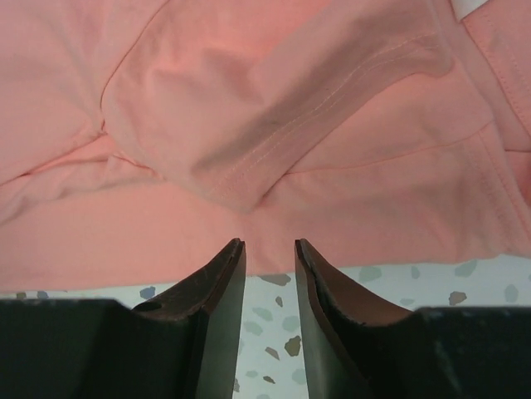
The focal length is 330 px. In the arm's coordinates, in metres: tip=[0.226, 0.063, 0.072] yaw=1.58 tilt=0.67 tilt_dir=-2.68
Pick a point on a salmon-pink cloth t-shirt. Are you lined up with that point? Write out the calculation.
Salmon-pink cloth t-shirt: pixel (172, 128)
Spot straight below the gripper: (302, 206)
Offset right in the image: about -0.087 m
Offset up in the image: about 0.047 m
Image right, in the arm's axes = (cos(yaw), sin(yaw)) = (cos(1.58), sin(1.58)) = (-0.009, 1.000)
Image up, in the arm's axes = (-sin(yaw), cos(yaw)) = (-1.000, -0.009)
Move = offset right * image right + offset up * image up = -0.087 * (-0.009, 1.000) + 0.047 * (-1.000, -0.009) = (-0.046, -0.087) m
Target = tip + move = (0.226, 0.063) + (-0.046, -0.087) = (0.180, -0.024) m
Distance to move = sqrt((-0.046)^2 + (-0.087)^2) = 0.098 m
Lined up (within 0.02 m)? 0.098 >= 0.02, so no
